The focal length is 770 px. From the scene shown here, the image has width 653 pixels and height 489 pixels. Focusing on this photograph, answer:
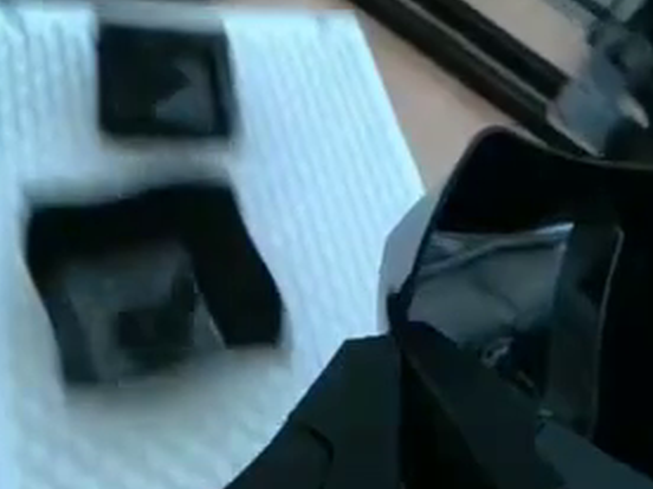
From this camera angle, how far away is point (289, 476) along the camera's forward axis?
6.5 centimetres

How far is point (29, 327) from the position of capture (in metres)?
0.294

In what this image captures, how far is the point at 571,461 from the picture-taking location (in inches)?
2.64

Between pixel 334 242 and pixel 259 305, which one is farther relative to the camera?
pixel 334 242

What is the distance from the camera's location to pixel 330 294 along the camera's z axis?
34.8 cm

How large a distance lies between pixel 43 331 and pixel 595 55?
1.929 ft

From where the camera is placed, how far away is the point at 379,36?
663 mm

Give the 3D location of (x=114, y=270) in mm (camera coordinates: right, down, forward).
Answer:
(-88, 11, 317)

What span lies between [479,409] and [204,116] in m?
0.287

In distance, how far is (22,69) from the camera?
0.355 m

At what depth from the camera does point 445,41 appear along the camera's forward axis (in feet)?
2.142

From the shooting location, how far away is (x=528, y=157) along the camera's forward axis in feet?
0.440

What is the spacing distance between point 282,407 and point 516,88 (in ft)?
1.416

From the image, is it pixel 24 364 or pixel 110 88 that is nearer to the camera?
pixel 24 364

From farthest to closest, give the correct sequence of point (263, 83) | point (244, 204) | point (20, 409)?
point (263, 83) → point (244, 204) → point (20, 409)

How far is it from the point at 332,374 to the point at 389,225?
29.4cm

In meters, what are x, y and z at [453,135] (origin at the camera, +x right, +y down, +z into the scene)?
(0.104, -0.090, 0.630)

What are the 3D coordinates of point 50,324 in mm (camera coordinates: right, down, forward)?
(-107, 31, 297)

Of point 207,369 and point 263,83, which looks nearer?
point 207,369

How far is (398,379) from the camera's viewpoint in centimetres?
8.7

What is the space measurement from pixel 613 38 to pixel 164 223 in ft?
1.786

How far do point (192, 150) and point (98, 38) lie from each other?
69 mm

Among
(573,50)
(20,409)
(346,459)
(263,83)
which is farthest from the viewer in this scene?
(573,50)
